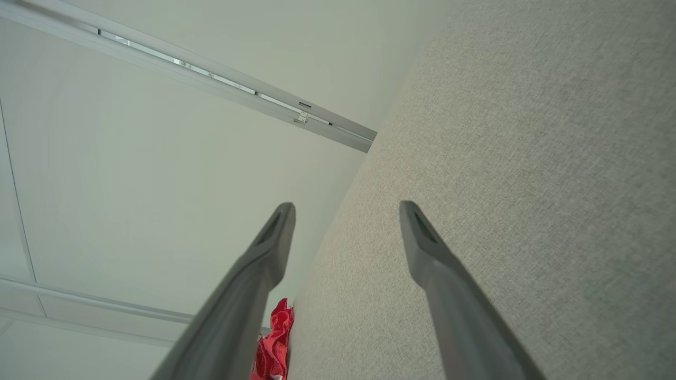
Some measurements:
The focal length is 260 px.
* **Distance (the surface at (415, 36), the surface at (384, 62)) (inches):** 3.7
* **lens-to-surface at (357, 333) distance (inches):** 11.8
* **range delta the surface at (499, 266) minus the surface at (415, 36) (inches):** -18.1
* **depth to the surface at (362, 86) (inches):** 27.0
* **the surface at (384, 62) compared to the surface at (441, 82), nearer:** surface at (441, 82)
